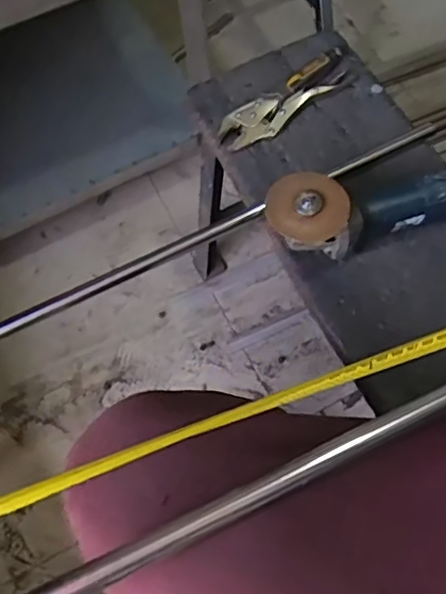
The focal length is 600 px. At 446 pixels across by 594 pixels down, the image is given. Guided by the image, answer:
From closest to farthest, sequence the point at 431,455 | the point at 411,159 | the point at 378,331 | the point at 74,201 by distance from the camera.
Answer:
the point at 431,455 < the point at 378,331 < the point at 411,159 < the point at 74,201

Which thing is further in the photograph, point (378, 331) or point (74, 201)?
point (74, 201)

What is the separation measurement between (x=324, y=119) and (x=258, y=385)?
475 mm

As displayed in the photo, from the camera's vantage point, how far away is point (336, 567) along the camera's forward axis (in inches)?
14.96

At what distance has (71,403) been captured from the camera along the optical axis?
3.484 feet

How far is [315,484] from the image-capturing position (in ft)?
1.316

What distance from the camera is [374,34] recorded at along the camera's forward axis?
1.287m

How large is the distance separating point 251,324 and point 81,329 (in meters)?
0.315

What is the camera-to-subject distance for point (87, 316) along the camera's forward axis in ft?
3.749

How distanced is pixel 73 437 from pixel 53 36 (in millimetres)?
737

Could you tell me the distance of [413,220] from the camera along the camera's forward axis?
0.665 metres

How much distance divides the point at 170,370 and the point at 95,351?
0.500ft

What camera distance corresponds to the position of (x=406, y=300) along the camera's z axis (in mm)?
656

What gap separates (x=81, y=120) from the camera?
1229 millimetres

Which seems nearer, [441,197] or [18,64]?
[441,197]

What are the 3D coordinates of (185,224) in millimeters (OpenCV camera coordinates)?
(-78, -152, 1257)

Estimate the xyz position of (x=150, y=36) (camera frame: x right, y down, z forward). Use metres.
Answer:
(-0.139, -0.501, 1.144)

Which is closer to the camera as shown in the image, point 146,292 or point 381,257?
point 381,257

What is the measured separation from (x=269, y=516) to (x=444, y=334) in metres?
0.163

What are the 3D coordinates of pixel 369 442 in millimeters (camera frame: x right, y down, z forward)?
(101, 100, 411)

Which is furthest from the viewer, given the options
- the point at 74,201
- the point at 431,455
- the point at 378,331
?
the point at 74,201

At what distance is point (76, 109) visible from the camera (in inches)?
48.16
